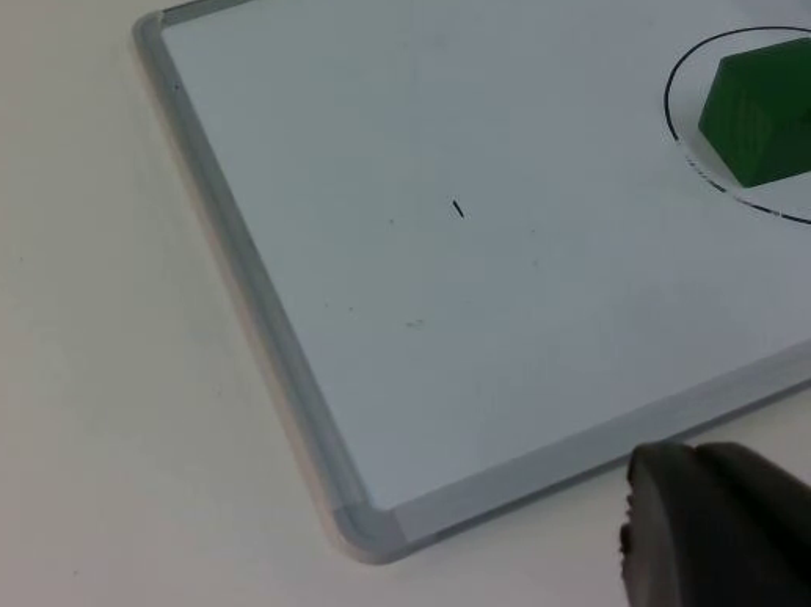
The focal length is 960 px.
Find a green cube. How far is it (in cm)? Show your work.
Location: (756, 113)
Opposite edges: (755, 50), (755, 184)
Span in the image = 184 - 50 = 134 px
Actual span ~ 6.6 cm
Depth = focal length * actual span / span in the image = 960 * 6.6 / 134 = 47.3 cm
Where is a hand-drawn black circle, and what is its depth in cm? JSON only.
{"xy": [756, 29], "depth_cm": 57.3}
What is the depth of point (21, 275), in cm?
49.8
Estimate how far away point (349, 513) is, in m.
0.399
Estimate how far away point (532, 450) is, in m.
0.411
